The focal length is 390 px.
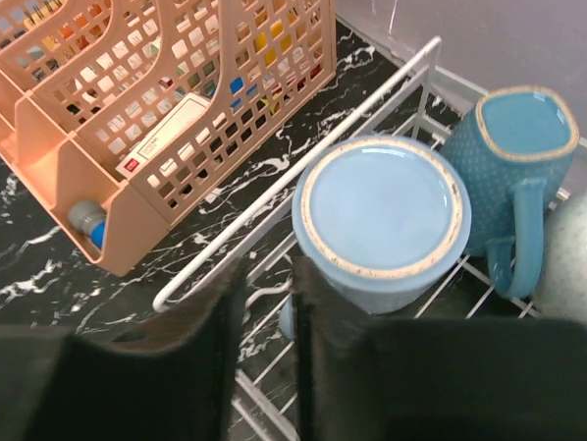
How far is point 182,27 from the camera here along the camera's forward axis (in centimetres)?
35.4

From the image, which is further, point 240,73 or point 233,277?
point 240,73

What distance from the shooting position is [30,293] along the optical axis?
0.369m

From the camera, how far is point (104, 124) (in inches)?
13.67

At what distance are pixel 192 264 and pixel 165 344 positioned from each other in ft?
0.486

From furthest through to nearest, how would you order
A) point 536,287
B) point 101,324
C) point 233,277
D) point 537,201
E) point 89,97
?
point 89,97
point 101,324
point 536,287
point 537,201
point 233,277

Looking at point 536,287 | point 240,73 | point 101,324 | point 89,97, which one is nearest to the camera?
point 536,287

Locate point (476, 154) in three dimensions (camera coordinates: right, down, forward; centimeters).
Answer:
(10.3, -3.7, 21.7)

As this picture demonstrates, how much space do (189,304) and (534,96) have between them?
0.731 feet

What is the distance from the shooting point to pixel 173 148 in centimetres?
31.7

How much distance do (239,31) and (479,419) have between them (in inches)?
12.55

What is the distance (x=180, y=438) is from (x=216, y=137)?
30.9 cm

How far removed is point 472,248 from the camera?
0.272 metres

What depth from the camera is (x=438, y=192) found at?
0.218m

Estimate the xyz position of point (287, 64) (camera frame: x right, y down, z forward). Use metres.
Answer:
(-0.006, -0.151, 0.371)

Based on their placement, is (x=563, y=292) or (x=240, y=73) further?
(x=240, y=73)

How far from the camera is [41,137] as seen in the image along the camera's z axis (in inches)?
15.28

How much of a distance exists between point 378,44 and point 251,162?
0.213 metres

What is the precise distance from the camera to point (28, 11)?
440 mm

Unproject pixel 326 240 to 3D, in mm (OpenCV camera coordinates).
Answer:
(18, 11, 216)

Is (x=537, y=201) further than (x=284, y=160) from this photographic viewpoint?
No

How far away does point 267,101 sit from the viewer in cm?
38.1

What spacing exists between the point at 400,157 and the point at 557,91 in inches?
7.73
